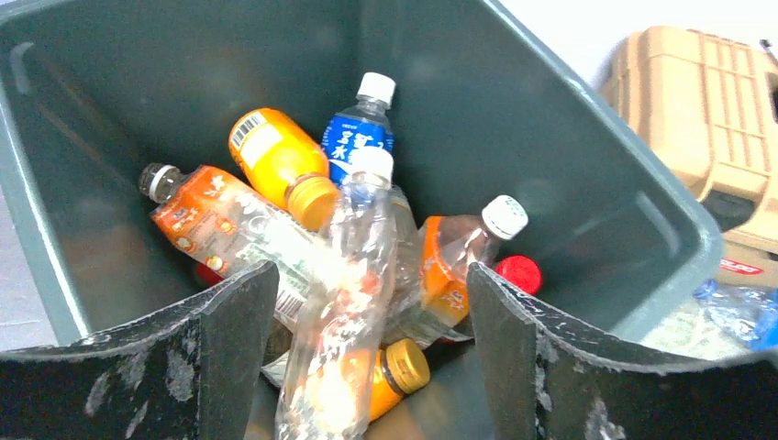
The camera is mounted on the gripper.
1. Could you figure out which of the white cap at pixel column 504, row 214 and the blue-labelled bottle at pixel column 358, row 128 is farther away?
the blue-labelled bottle
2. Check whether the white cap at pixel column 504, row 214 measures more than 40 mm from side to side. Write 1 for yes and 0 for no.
0
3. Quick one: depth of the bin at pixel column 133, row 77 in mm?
267 mm
